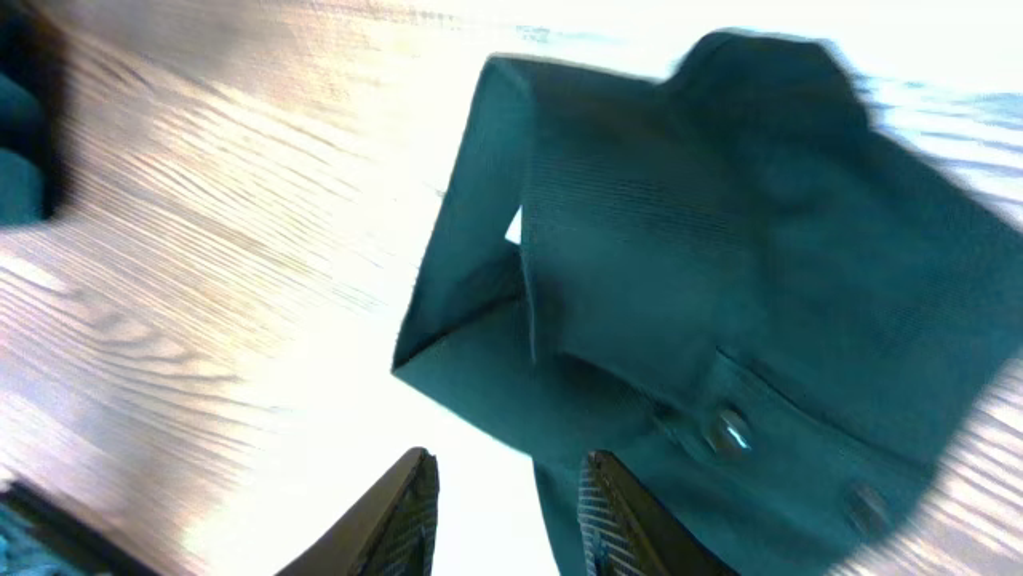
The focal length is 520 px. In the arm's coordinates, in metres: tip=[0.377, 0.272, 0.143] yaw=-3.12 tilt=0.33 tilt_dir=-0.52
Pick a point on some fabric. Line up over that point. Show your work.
Fabric: at (758, 272)
Going straight down, the gripper lands at: (598, 291)
Error right in the picture ≈ 0.063 m
Error up in the picture ≈ 0.010 m
Picture right, in the arm's axes = (cos(yaw), sin(yaw)) = (cos(-3.12), sin(-3.12)) = (-1.000, -0.022)
Picture up, in the arm's axes = (-sin(yaw), cos(yaw)) = (0.022, -1.000)
Move = error right · picture right + error up · picture up = 0.063 · (-1.000, -0.022) + 0.010 · (0.022, -1.000) = (-0.063, -0.011) m
Target = tip + move = (0.377, 0.272) + (-0.063, -0.011) = (0.314, 0.261) m
Length of the move = √((-0.063)² + (-0.011)²) = 0.064 m
Lined up to begin with (within 0.02 m)? 0.064 ≥ 0.02, so no
